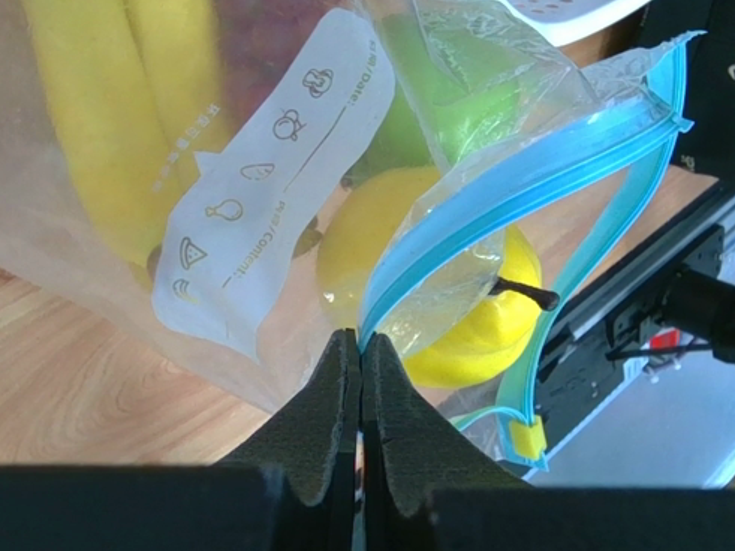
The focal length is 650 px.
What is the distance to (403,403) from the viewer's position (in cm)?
9.9

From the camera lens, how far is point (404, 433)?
0.088m

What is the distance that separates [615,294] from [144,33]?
0.524m

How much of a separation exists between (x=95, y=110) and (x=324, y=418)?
0.522 feet

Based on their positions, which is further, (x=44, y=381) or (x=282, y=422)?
(x=44, y=381)

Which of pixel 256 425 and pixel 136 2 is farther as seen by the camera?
pixel 256 425

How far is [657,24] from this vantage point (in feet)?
1.493

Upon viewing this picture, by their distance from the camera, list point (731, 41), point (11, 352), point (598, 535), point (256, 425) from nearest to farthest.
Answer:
point (598, 535) → point (11, 352) → point (256, 425) → point (731, 41)

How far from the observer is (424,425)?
3.60 inches

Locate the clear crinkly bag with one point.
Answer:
[20, 237]

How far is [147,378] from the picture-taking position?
343mm

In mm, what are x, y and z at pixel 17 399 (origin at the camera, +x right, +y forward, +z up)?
(-165, 304, -58)

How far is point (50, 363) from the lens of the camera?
308mm

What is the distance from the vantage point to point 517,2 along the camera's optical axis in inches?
13.43

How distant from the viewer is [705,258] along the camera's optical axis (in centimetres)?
69.6

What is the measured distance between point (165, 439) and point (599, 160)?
0.305 meters

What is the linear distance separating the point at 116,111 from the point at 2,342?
0.144m

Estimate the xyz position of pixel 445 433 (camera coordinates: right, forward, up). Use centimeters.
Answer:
(1.1, 8.9, -2.2)
